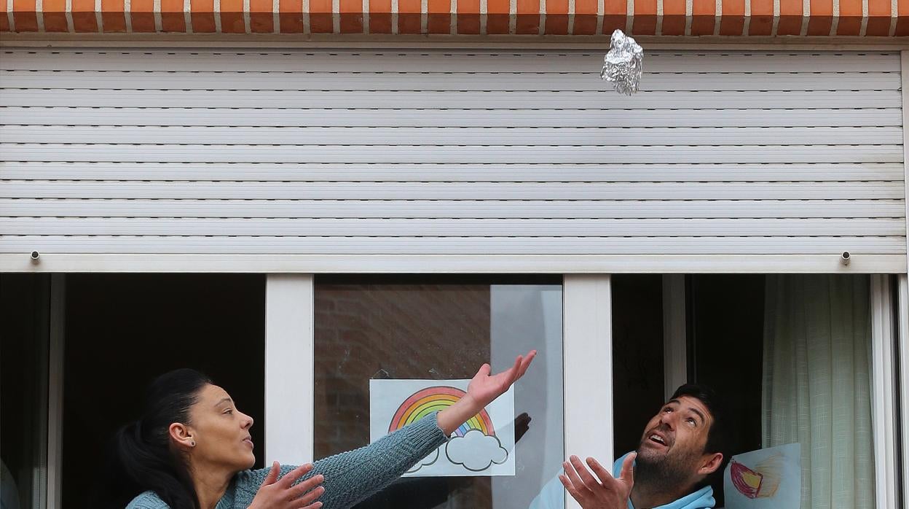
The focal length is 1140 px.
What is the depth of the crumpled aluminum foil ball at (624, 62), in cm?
311.5
